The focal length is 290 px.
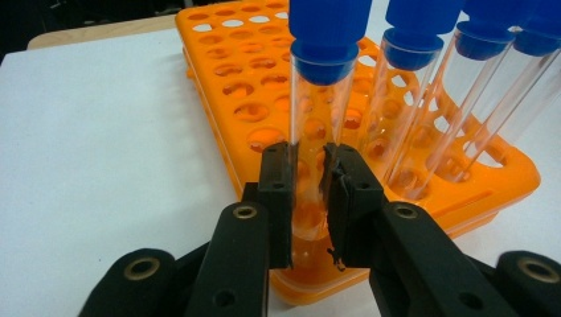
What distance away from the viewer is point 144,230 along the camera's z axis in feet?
0.511

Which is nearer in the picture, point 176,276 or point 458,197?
point 176,276

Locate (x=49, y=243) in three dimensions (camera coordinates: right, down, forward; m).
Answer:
(-0.121, 0.044, 0.149)

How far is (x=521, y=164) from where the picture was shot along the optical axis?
126mm

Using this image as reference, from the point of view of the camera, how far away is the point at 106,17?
158.5 centimetres

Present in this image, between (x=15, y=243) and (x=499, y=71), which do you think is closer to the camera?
(x=499, y=71)

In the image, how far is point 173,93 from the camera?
0.792ft

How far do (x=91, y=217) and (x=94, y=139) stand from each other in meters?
0.068

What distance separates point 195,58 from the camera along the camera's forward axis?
188mm

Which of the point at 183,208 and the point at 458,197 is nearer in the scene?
the point at 458,197

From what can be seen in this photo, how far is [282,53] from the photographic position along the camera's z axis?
0.193 metres

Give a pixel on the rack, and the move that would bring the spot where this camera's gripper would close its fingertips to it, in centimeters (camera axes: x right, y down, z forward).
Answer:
(244, 73), offset (-3.2, -6.0, 6.2)

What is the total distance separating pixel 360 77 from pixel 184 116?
0.132 m

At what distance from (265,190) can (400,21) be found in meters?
0.055

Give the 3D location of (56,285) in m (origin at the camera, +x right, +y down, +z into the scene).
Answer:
(-0.106, 0.060, 0.135)

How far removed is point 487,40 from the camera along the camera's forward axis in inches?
2.87

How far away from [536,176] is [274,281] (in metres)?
0.121

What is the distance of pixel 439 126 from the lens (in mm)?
96
